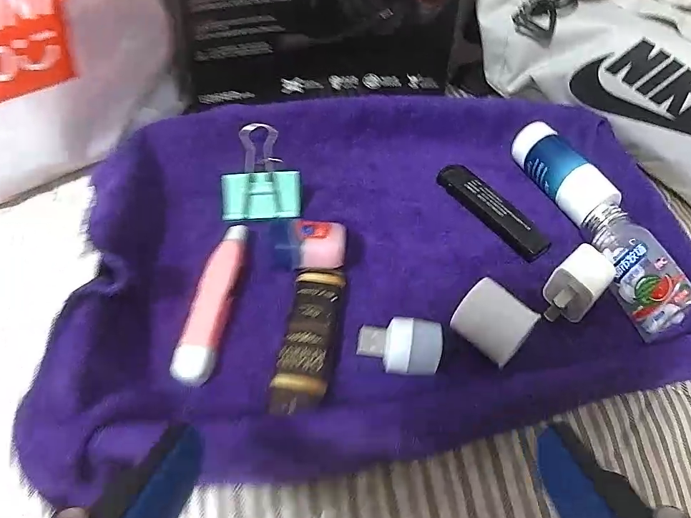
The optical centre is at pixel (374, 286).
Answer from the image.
Question: Where would the clip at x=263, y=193 be in the camera's coordinate system (x right, y down, z forward)? Give x, y, z in cm.
Answer: (-6.0, -6.1, 23.5)

Question: Determine the 3D coordinates of the white roll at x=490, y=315 in the camera frame, defined as x right, y down, z forward, and express them in cm.
Answer: (5.1, 0.5, 18.4)

